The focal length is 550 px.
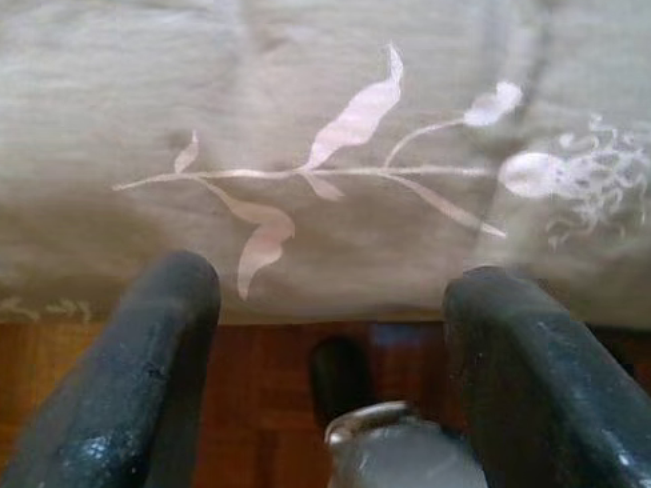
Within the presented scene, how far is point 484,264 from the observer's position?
260 millimetres

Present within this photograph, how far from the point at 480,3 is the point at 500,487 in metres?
0.230

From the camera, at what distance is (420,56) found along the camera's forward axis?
0.250m

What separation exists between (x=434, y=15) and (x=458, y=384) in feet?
0.663

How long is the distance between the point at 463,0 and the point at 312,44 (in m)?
0.072

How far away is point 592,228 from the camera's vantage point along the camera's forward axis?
0.829 feet

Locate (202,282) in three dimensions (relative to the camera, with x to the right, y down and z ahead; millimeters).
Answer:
(-21, 6, 88)

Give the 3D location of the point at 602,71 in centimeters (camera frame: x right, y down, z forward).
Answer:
(12.4, -7.8, 24.9)

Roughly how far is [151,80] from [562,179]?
7.72 inches

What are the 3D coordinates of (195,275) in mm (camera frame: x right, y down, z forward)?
(-22, 5, 90)

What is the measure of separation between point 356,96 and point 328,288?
3.69 inches

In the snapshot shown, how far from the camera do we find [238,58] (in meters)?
0.252

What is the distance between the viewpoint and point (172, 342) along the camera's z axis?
6.8 cm

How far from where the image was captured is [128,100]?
252 millimetres

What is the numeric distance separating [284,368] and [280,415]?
0.063 m

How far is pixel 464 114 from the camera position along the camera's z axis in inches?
9.78

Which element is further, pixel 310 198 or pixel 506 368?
pixel 310 198

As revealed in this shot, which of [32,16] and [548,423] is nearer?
[548,423]

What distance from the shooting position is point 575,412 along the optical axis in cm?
6.1

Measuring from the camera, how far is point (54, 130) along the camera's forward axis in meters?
0.252

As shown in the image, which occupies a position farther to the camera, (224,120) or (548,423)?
(224,120)
